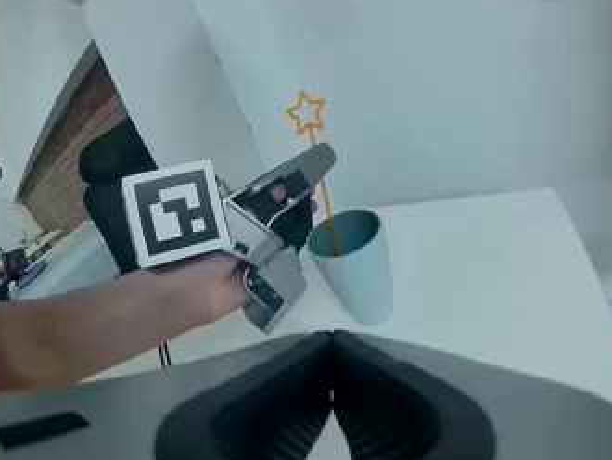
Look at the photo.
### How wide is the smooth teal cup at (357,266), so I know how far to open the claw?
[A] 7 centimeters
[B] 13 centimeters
[A]

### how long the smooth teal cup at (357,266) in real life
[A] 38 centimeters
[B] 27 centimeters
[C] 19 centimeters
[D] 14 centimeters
[D]

